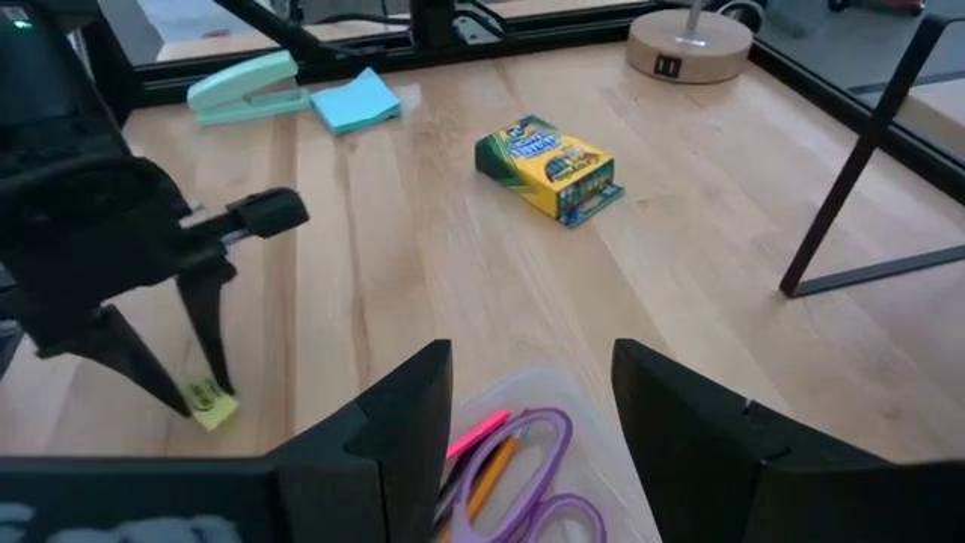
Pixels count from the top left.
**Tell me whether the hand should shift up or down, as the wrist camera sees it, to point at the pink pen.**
Down

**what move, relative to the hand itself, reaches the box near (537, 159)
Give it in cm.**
Right by 3.2 cm, then up by 0.3 cm, then forward by 31.7 cm

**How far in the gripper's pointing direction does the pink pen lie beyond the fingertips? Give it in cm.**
12.3 cm

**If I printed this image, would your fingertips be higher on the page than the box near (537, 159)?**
No

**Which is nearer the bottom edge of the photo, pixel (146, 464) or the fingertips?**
Pixel (146, 464)

